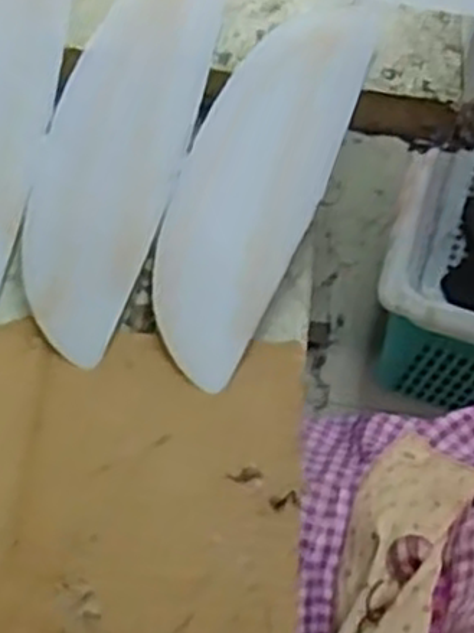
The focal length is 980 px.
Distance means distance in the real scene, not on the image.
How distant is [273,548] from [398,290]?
48.3 centimetres

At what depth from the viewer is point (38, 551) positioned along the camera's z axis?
458 mm

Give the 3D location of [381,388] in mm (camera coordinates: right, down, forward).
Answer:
(181, 89, 1261)

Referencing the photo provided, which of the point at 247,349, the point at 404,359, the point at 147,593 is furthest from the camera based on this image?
the point at 404,359

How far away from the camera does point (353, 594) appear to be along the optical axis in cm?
51.0

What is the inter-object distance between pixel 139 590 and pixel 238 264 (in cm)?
16.4

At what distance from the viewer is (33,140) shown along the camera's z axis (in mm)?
508

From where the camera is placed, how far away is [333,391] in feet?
4.08

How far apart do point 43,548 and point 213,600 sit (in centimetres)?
8.1

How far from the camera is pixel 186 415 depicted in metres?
0.49

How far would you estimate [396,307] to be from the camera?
91.7 centimetres

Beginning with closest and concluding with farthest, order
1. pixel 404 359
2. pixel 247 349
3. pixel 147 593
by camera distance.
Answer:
pixel 147 593 → pixel 247 349 → pixel 404 359

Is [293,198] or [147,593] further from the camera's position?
[293,198]

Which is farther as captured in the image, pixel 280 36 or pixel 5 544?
pixel 280 36

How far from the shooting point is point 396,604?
1.612ft

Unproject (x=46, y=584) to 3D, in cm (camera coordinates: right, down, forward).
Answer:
(-8.5, 11.9, 44.9)

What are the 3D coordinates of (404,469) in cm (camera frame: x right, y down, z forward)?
(8.9, 8.1, 53.9)

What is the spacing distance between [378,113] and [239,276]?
0.401 ft

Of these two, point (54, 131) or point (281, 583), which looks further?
point (54, 131)

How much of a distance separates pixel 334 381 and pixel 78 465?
2.602 feet

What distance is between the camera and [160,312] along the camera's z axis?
0.50 metres

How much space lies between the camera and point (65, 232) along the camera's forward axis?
506 millimetres

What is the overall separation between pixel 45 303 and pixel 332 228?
36.47 inches
